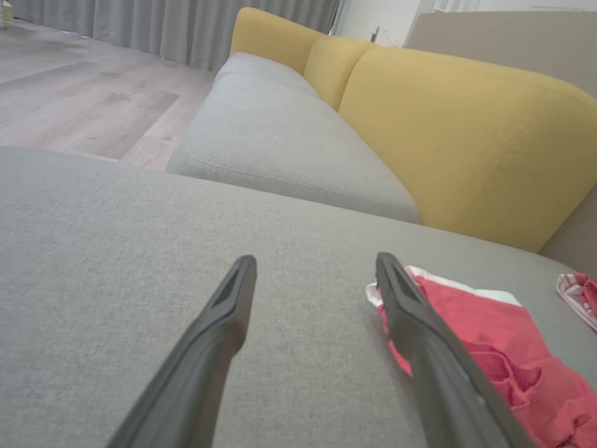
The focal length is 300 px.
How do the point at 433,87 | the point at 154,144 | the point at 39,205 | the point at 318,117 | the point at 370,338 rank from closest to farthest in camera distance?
the point at 370,338
the point at 39,205
the point at 433,87
the point at 318,117
the point at 154,144

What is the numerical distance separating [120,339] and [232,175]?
0.419m

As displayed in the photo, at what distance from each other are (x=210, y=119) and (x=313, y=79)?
1.671 metres

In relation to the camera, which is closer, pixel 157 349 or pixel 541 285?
pixel 157 349

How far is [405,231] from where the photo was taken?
0.456 metres

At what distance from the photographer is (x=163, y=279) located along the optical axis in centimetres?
24.3

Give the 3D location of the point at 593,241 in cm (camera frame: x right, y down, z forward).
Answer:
(68.9, 4.0, 65.3)

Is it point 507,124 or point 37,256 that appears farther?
point 507,124

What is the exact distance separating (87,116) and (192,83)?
1.377m

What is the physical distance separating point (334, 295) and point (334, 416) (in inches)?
4.22

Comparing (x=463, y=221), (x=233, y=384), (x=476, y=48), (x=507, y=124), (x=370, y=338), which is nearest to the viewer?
(x=233, y=384)

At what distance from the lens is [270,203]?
419mm

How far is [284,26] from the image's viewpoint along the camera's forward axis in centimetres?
251.3

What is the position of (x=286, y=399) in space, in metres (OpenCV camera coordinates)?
(-0.007, 0.112, 0.190)

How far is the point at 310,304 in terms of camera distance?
26.0cm

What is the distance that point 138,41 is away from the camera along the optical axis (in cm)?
317.5

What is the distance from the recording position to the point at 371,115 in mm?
1179

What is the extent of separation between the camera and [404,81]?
995 mm

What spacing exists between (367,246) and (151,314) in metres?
0.250

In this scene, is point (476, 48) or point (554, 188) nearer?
point (554, 188)

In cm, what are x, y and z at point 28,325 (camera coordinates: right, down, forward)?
(-16.7, 6.2, 18.6)

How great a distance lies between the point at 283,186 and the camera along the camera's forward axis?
0.601 m

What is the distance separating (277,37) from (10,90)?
1842mm
